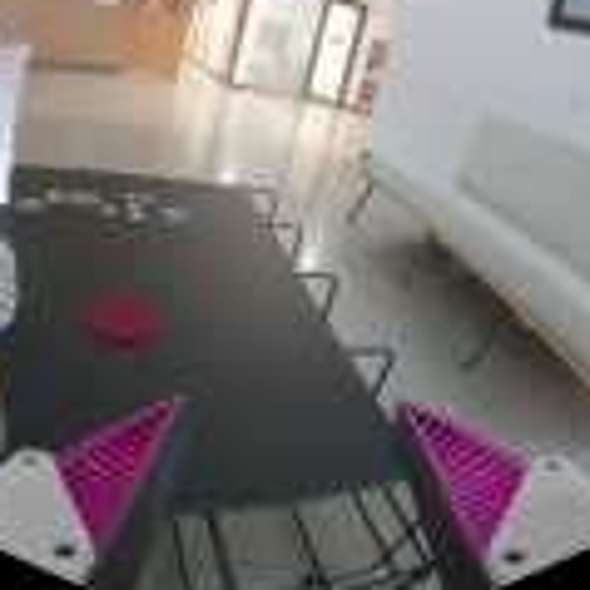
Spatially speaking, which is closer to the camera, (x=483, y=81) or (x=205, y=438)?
(x=205, y=438)

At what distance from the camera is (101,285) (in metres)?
0.60

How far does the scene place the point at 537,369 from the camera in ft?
4.86

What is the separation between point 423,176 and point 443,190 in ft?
0.68

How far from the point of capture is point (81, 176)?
968 mm

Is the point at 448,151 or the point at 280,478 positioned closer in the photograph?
the point at 280,478

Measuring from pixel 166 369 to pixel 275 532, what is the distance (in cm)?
46.5

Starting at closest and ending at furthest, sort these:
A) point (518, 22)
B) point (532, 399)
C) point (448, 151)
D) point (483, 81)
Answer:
point (532, 399)
point (518, 22)
point (483, 81)
point (448, 151)

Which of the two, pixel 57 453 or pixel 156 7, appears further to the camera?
pixel 156 7

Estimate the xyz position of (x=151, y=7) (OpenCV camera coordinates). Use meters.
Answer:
(-2.238, -4.335, 5.309)

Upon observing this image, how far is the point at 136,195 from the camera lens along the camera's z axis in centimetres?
94.3

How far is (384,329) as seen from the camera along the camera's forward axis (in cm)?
150.0

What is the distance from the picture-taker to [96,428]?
0.39 metres

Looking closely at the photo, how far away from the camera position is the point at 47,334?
18.73 inches

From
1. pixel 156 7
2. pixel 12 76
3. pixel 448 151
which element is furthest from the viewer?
pixel 156 7

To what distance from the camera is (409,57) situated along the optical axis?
3259mm

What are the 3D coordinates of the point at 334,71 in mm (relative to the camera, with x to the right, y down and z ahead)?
(617, -3382, 5990)

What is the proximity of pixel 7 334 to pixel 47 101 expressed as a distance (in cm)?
441.3

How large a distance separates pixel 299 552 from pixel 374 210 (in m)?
2.45

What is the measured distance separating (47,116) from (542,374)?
413.0 cm

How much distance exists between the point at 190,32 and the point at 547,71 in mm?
5673

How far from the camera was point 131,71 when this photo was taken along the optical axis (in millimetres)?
5724

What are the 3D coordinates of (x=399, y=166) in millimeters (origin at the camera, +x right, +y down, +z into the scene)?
(518, -628, 2036)
